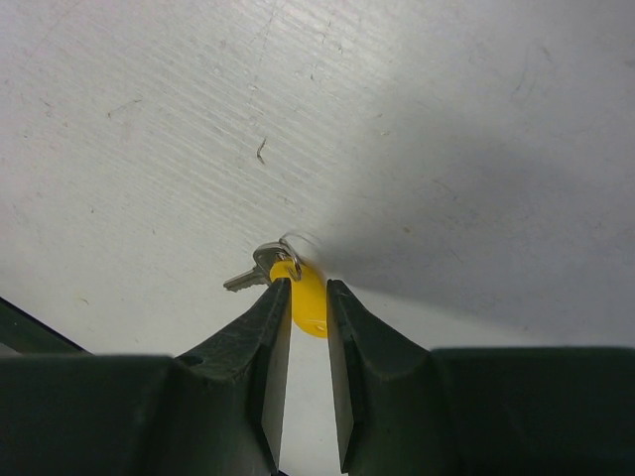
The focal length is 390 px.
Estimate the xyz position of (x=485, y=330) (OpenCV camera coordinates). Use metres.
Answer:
(0.062, 0.034, 0.141)

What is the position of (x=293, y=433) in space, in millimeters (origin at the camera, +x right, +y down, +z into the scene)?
(-16, 145, 286)

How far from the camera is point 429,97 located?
97 mm

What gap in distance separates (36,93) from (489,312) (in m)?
0.19

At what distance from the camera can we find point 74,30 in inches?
5.01

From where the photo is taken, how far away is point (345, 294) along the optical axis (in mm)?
121

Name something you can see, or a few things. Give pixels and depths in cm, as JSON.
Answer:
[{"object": "yellow key", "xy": [309, 314], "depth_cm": 16.5}]

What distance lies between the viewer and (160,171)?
15.5 centimetres

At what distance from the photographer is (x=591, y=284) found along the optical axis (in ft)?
0.37

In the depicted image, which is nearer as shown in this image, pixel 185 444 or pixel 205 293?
pixel 185 444

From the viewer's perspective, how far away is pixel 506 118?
0.306 feet

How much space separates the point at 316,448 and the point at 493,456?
29.4cm

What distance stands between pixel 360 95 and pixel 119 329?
0.27m

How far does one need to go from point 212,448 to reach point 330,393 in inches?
7.26

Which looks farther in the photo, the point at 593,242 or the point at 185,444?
the point at 593,242

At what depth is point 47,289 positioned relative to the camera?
0.967 feet

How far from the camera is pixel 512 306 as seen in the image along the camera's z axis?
12.9 cm

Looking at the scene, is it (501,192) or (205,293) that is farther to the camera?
(205,293)
